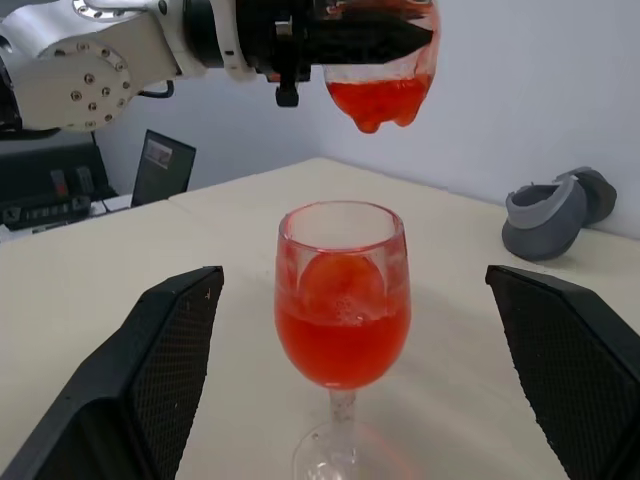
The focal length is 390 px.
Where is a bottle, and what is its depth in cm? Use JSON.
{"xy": [374, 94], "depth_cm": 24.2}
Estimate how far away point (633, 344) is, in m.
0.062
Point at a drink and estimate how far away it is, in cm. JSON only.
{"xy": [343, 329], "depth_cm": 16.5}
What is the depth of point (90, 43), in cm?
21.4
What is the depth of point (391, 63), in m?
0.229
